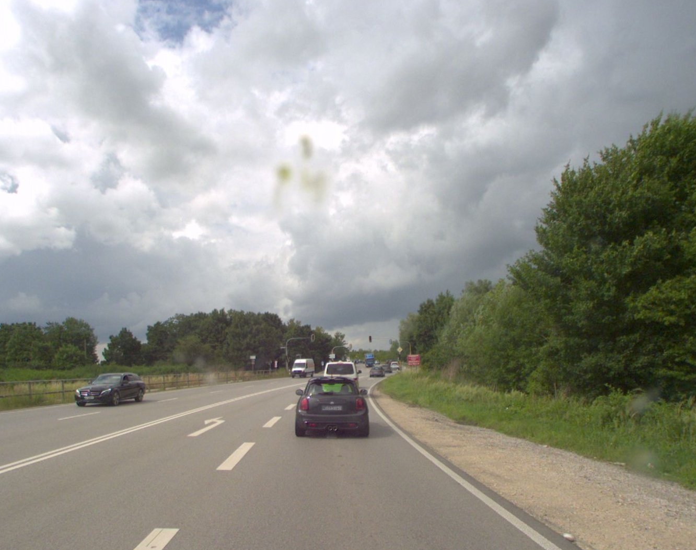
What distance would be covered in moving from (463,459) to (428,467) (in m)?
1.50

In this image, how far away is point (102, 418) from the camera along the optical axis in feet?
50.9

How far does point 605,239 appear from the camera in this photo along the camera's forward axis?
17700 mm

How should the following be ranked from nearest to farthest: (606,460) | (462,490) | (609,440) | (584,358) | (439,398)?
1. (462,490)
2. (606,460)
3. (609,440)
4. (584,358)
5. (439,398)

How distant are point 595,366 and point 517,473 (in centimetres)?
1046

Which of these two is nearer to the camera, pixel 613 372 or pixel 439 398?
pixel 613 372

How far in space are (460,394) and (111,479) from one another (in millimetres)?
17755

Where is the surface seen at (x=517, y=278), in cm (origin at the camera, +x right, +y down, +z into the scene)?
(589, 25, 1904)

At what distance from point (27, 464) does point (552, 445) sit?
35.2 ft

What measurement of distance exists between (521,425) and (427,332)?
56.5 metres

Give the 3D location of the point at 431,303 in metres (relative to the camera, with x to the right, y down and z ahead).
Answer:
(10.97, 4.15, 71.27)

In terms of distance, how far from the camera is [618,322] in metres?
18.4

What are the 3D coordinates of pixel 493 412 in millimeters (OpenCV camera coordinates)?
(4665, 4481, 16638)

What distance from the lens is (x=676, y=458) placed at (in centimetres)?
908

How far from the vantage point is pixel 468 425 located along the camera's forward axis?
1547 centimetres

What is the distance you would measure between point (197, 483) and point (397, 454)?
3967 mm

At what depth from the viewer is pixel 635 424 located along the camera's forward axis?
11.3 m

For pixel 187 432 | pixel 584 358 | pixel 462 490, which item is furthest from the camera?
pixel 584 358

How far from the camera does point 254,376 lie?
2517 inches

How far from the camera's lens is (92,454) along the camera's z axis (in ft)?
28.1

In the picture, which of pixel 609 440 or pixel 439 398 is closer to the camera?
pixel 609 440

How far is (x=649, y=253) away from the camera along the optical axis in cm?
1652

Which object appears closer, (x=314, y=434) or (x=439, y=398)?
(x=314, y=434)
